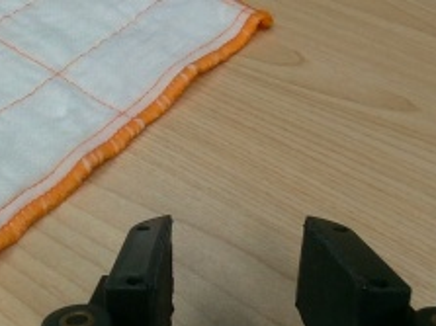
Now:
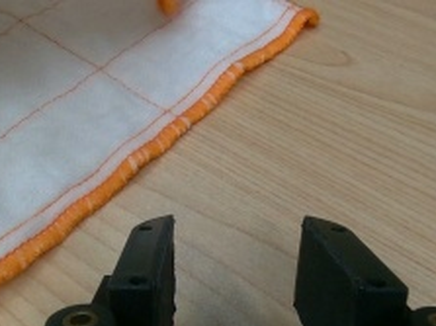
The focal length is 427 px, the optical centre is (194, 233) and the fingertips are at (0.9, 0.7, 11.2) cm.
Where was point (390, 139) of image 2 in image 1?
[338, 134]
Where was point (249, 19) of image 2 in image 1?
[204, 23]
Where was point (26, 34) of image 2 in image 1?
out of view
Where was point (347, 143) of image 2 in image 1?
[297, 139]
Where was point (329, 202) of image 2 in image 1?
[278, 195]
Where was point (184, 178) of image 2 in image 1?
[138, 177]
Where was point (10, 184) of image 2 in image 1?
out of view
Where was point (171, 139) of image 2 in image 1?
[125, 140]
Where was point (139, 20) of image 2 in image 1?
[96, 26]
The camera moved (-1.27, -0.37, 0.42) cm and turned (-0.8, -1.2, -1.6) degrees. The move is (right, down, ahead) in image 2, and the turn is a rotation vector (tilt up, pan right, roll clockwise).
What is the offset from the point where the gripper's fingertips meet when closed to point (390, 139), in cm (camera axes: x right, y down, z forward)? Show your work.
Same point in image 1: (338, 134)
Lens distortion: small
Corrected for the turn = (338, 134) rotated by (0.8, 1.2, 1.6) degrees = (351, 131)
Shift in x = 351 - 390 = -39 px
Pixels from centre = 351 - 194 = 157 px
Depth = (focal length * move right - pixels from centre * move ahead) / shift = (427 * (-1.27) - 157 * 0.42) / (-39) = (-542.29 - 65.94) / (-39) = -608.23 / (-39) = 15.6 cm
Right of the camera = (x - centre x) * depth / focal length = (390 - 194) * 15.6 / 427 = 7.2 cm
Down from the camera = (y - centre y) * depth / focal length = (139 - 233) * 15.6 / 427 = -3.4 cm
Offset = (right, down, depth) - fingertips = (7.2, -3.4, 15.6) - (0.9, 0.7, 11.2) = (6.3, -4.1, 4.4) cm
Between the fingers? no
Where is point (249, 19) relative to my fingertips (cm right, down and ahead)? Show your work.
Same point in image 1: (204, 23)
Lens distortion: small
Corrected for the turn = (204, 23) rotated by (0.8, 1.2, 1.6) degrees = (219, 16)
Shift in x = 219 - 249 = -30 px
Pixels from centre = 219 - 194 = 25 px
Depth = (focal length * move right - pixels from centre * move ahead) / shift = (427 * (-1.27) - 25 * 0.42) / (-30) = (-542.29 - 10.5) / (-30) = -552.79 / (-30) = 18.4 cm
Right of the camera = (x - centre x) * depth / focal length = (249 - 194) * 18.4 / 427 = 2.4 cm
Down from the camera = (y - centre y) * depth / focal length = (19 - 233) * 18.4 / 427 = -9.2 cm
Offset = (right, down, depth) - fingertips = (2.4, -9.2, 18.4) - (0.9, 0.7, 11.2) = (1.5, -9.9, 7.2) cm
Between the fingers? no
